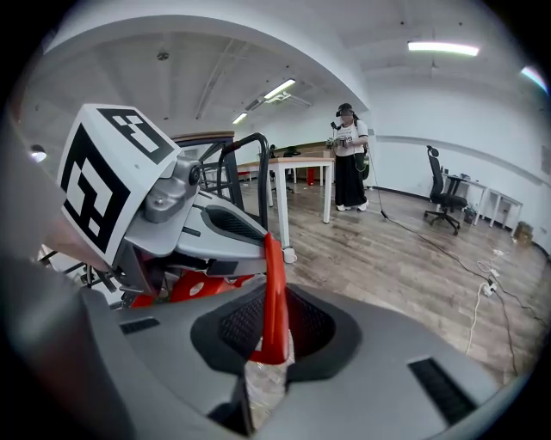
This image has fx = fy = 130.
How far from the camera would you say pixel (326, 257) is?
Maybe 1.01 metres.

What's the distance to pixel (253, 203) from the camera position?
Depth: 2.75 metres.

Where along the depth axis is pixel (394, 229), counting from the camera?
I'd say 1.25 metres.

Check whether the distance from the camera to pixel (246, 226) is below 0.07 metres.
Nope.

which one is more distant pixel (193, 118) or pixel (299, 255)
Pixel (193, 118), by depth.

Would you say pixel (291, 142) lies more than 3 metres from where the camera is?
Yep.

